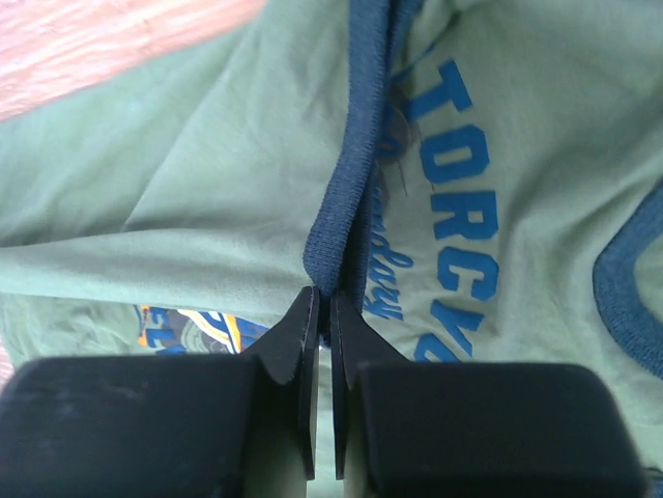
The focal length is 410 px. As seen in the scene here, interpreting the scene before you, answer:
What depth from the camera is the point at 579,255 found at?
0.141 meters

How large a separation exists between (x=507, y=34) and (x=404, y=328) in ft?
0.427

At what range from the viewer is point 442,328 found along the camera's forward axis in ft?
0.611

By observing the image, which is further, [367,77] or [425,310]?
[425,310]

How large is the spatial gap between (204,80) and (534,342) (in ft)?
0.641

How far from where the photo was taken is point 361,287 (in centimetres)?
15.7

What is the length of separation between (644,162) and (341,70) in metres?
0.116

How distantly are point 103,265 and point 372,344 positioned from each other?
21.9 cm

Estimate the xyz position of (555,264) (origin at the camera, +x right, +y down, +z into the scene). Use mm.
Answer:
(82, 6, 149)

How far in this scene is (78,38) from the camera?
23.9 cm

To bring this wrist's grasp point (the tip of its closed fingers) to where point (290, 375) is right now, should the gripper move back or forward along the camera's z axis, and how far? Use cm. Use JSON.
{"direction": "back", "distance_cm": 7.7}

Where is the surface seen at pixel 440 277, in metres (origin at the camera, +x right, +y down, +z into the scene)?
(0.048, 0.013, 0.182)

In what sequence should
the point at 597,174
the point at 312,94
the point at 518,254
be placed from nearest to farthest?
the point at 597,174
the point at 518,254
the point at 312,94

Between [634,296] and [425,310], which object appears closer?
[634,296]

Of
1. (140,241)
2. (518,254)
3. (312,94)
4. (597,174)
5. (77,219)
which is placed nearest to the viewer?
(597,174)

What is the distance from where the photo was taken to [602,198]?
0.439 feet

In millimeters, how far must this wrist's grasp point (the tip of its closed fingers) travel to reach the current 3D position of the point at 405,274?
55

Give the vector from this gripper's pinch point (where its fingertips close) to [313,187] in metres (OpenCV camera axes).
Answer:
(-0.007, -0.047, 0.044)

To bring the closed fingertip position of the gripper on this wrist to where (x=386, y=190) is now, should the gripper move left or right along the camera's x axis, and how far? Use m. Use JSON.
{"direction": "right", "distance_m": 0.027}

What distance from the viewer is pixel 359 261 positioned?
15.6 centimetres

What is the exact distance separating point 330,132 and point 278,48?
44mm

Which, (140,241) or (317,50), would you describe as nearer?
(317,50)

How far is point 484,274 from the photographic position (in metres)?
0.168

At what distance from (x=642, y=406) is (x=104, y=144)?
30.0 cm

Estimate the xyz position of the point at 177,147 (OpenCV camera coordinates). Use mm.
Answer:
(-84, -54, 218)

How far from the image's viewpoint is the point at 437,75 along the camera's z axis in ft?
0.503

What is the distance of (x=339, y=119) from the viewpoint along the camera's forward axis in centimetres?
17.8
